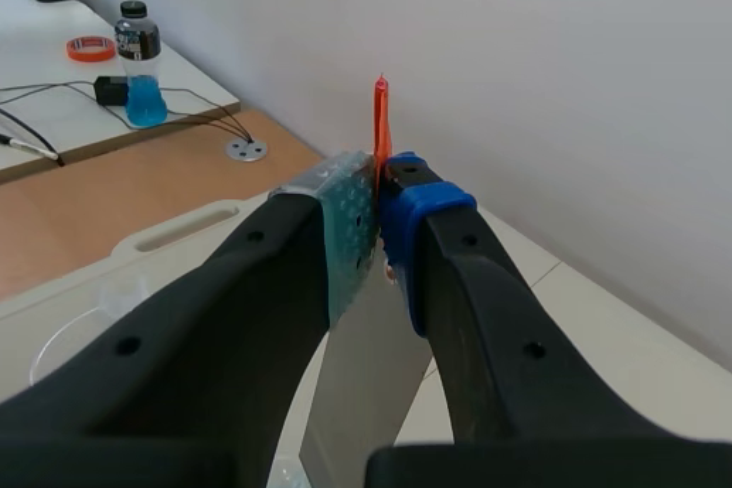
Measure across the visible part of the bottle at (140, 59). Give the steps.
True size ≈ 23.1 cm
Opposite edges: (132, 0), (150, 126)
Size in pixels = √((150 − 132)² + (126 − 0)²) = 127 px
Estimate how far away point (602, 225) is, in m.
0.716
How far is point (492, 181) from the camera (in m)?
0.812
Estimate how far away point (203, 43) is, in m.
1.209
